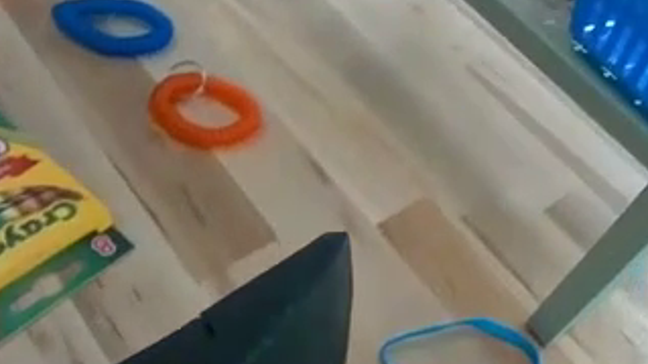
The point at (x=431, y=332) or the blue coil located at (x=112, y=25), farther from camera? It's the blue coil located at (x=112, y=25).
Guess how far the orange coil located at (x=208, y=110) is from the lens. It's roughly 376mm from the lens.
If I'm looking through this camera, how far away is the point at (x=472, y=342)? Its depth is about 313mm.
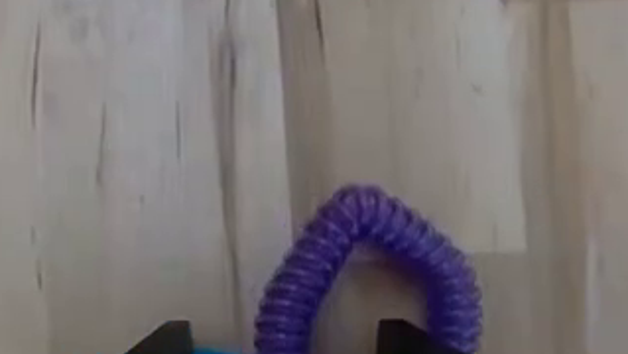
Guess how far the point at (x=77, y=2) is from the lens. It's roughly 119mm from the lens.
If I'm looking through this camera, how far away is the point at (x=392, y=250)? Its depth is about 115mm.
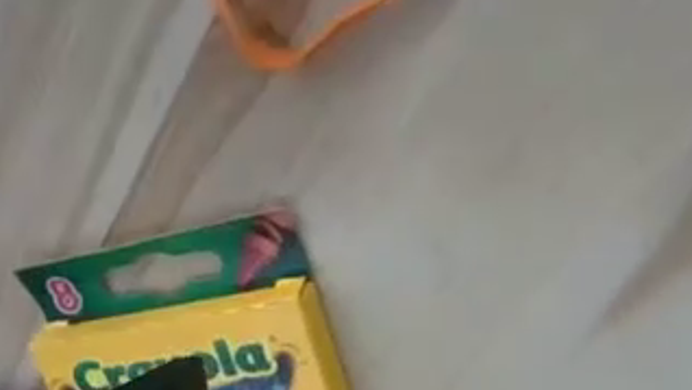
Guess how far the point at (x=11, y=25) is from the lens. It's roughly 159mm from the lens.
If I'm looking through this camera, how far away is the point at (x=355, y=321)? Its depth is about 164mm.
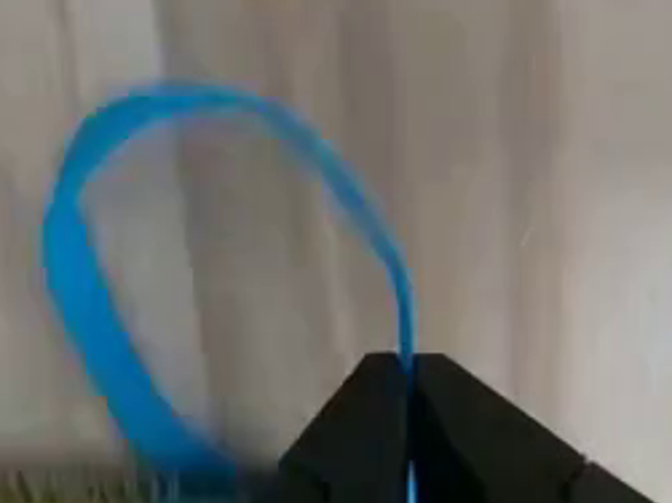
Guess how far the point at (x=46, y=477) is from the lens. It's roughly 123mm from the lens.
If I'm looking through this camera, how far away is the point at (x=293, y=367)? Its depth is about 129mm.
